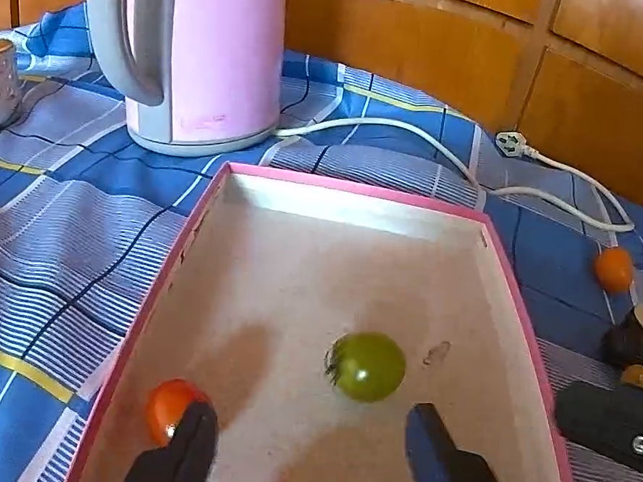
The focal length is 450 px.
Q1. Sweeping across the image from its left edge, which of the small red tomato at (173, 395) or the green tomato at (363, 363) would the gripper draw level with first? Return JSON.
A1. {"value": "the small red tomato"}

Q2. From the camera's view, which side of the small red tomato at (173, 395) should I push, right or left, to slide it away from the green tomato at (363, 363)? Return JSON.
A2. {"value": "right"}

